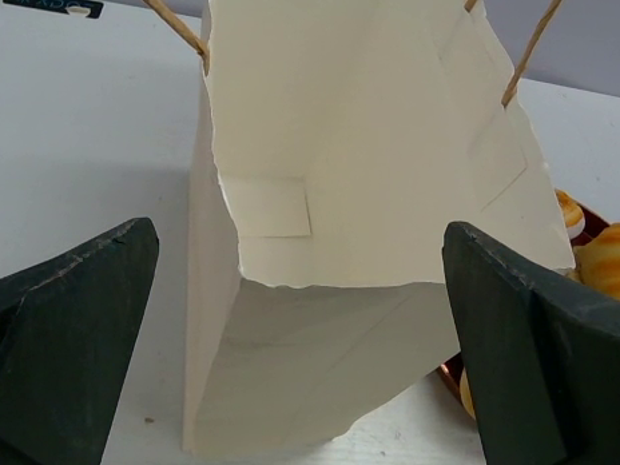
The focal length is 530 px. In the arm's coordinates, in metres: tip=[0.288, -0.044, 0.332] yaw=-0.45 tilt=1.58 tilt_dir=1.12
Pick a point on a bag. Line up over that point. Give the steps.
Bag: at (360, 128)
Where the gripper would land: (248, 345)
Offset right in the image ≈ 0.084 m
Offset up in the image ≈ 0.216 m
Image right, in the arm's axes = (cos(yaw), sin(yaw)) = (cos(-0.45), sin(-0.45)) = (0.900, -0.435)
Image up, in the arm's axes = (-sin(yaw), cos(yaw)) = (0.435, 0.900)
Move = offset right × image right + offset up × image up = 0.084 × (0.900, -0.435) + 0.216 × (0.435, 0.900) = (0.170, 0.158) m
Goal = tip + move = (0.288, -0.044) + (0.170, 0.158) = (0.458, 0.114) m
Length of the move = √(0.170² + 0.158²) = 0.232 m
Lined up before the move (within 0.02 m)? 0.232 ≥ 0.02, so no
